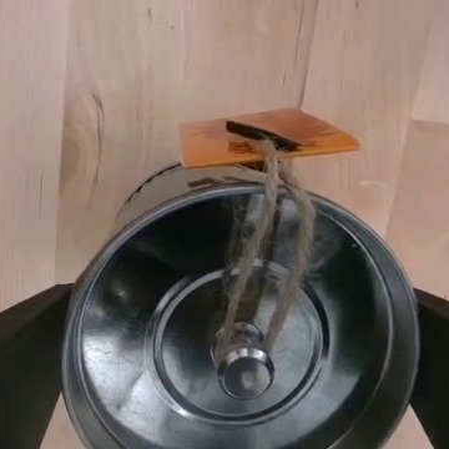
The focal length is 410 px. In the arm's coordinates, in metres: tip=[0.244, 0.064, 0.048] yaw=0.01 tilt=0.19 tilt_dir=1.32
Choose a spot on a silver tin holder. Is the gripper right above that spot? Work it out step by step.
Silver tin holder: pixel (242, 334)
Where the gripper would land: (230, 296)
Error right in the image ≈ 0.000 m
Error up in the image ≈ -0.001 m
Image right, in the arm's axes = (cos(yaw), sin(yaw)) = (cos(0.01), sin(0.01)) = (1.000, 0.010)
Image up, in the arm's axes = (-sin(yaw), cos(yaw)) = (-0.010, 1.000)
Move = error right · image right + error up · image up = 0.000 · (1.000, 0.010) + (-0.001) · (-0.010, 1.000) = (0.000, -0.001) m
Goal = tip + move = (0.244, 0.064) + (0.000, -0.001) = (0.244, 0.063) m
Distance to move = √(0.000² + (-0.001)²) = 0.001 m
Lined up (within 0.02 m)? 0.001 < 0.02, so yes
